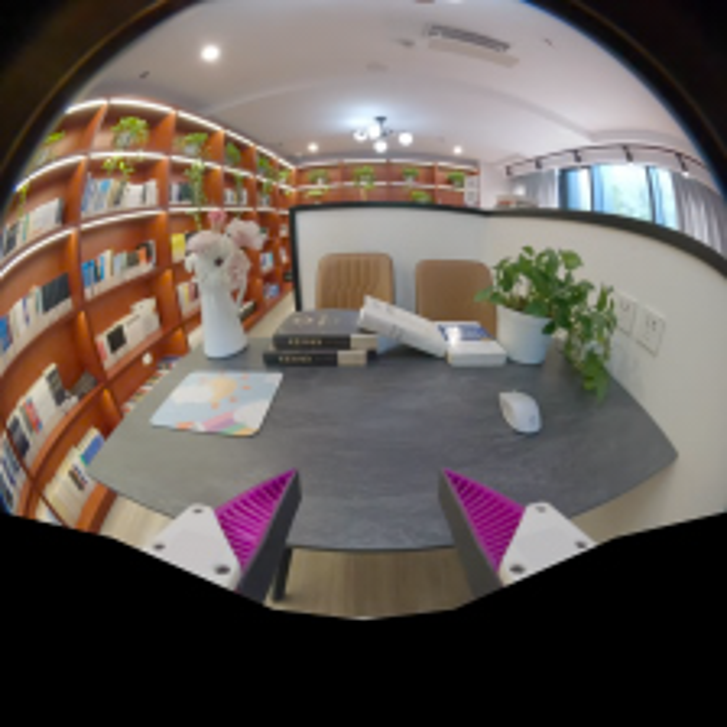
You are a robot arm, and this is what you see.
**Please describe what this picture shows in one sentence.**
A two-fingered gripper faces a grey desk holding books, a white vase of flowers, a potted plant, a computer mouse and a colourful mat, with tall bookshelves on the left and two brown chairs behind.

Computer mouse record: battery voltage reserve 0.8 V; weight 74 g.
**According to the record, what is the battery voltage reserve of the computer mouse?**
The battery voltage reserve of the computer mouse is 0.8 V.

**please estimate depth for the surface at (556, 283)
No need to be exact.**
around 19 inches

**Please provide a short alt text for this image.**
A wide-angle view of a grey desk with books, flowers and a plant beside tall bookshelves.

**How far from the camera would you say the point near (417, 329) is? No need to be exact.**
around 26 inches

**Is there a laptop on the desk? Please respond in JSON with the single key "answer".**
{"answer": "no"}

